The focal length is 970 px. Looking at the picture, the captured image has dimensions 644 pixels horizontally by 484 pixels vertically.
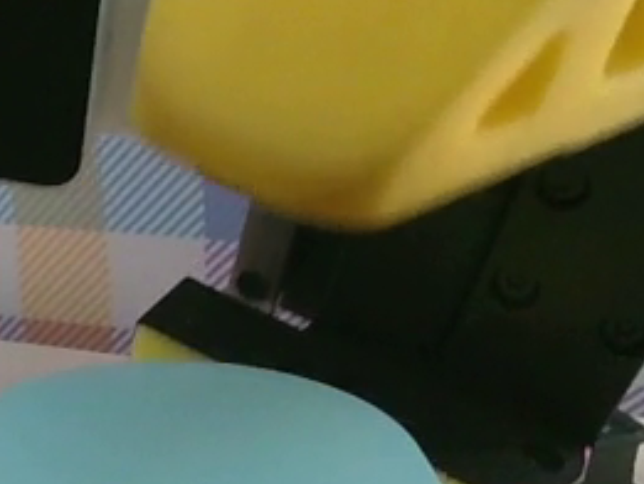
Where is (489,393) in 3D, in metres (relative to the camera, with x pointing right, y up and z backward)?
(0.024, -0.022, -0.146)

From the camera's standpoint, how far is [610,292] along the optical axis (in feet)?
0.439

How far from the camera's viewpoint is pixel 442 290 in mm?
145

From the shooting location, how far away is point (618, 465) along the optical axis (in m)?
0.576

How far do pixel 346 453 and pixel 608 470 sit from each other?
540 mm

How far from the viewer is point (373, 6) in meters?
0.050

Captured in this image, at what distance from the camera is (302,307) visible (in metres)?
0.163

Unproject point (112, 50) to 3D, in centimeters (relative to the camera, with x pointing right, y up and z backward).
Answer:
(-3.1, 2.8, -14.3)

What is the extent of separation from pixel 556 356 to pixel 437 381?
0.056ft

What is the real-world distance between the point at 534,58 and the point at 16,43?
10.1 cm

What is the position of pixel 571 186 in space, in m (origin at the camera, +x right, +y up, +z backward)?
(0.031, 0.007, -0.131)

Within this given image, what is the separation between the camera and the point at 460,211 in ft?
0.460

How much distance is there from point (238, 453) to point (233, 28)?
0.032 metres

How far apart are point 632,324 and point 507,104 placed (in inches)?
3.49

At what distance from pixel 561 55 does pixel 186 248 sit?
2.485 feet

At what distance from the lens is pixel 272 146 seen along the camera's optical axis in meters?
0.050

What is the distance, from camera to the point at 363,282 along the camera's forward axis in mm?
149

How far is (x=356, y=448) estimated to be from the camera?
2.86 inches
